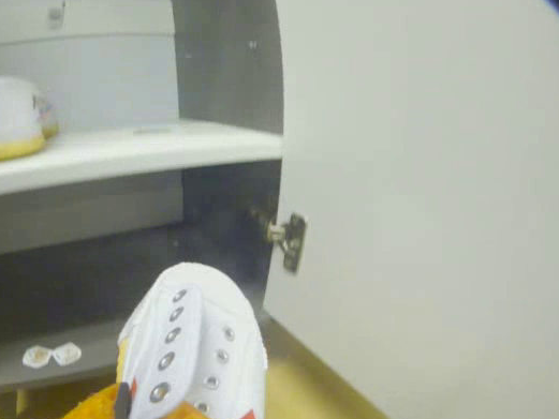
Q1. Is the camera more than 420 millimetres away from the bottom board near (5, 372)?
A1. no

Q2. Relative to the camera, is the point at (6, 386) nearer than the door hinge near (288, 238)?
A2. yes

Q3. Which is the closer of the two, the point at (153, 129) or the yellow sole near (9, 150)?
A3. the yellow sole near (9, 150)

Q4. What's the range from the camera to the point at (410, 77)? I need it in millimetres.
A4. roughly 209 millimetres

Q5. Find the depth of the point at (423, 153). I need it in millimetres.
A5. roughly 217 millimetres

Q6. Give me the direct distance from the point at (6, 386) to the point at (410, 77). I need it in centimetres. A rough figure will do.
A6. roughly 41 centimetres

